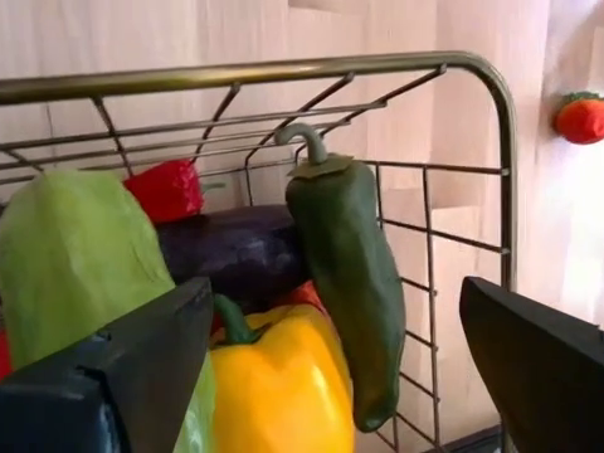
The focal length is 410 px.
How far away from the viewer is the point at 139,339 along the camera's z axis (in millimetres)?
69

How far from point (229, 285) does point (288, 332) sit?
0.041 metres

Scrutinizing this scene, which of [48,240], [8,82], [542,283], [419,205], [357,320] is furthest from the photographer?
[542,283]

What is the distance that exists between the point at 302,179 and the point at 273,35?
100mm

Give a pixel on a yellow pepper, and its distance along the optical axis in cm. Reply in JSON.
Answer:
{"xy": [279, 390], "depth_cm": 14.6}

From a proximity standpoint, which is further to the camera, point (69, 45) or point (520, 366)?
point (69, 45)

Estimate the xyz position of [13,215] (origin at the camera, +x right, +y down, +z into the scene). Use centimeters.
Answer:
(-9.3, -0.3, 13.1)

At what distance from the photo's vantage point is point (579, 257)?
0.342 meters

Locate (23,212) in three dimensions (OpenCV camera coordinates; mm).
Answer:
(-89, -5, 130)

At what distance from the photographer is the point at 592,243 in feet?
1.131

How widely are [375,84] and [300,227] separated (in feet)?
0.398

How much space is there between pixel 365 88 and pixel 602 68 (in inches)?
8.22

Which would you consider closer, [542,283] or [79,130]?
[79,130]

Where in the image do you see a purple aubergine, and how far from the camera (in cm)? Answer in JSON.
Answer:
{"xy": [223, 252], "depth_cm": 18.4}

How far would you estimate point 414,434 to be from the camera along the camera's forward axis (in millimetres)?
312

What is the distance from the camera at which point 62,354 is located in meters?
0.065

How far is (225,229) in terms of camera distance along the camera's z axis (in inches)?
7.38

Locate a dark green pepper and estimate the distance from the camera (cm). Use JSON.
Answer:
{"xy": [346, 272], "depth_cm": 16.1}

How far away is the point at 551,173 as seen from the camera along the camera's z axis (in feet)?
1.018

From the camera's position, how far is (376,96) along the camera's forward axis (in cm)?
24.3
